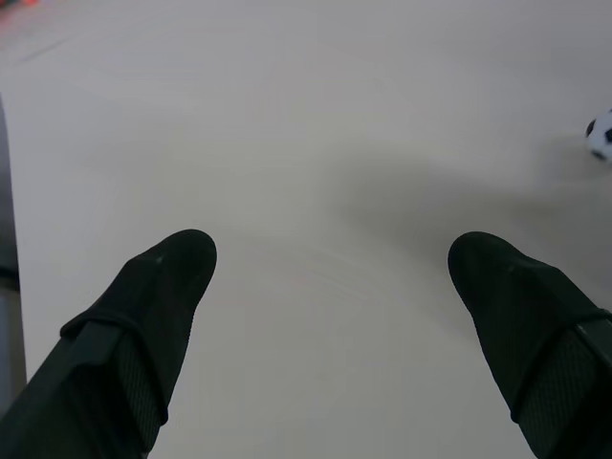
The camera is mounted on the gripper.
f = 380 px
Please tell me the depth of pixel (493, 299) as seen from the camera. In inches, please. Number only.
3.2
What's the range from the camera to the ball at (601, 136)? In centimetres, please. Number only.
14.9
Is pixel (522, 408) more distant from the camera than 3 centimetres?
yes
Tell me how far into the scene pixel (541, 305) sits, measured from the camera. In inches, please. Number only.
2.7
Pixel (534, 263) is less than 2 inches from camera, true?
no
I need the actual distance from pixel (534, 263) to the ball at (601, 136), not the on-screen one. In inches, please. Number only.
4.4
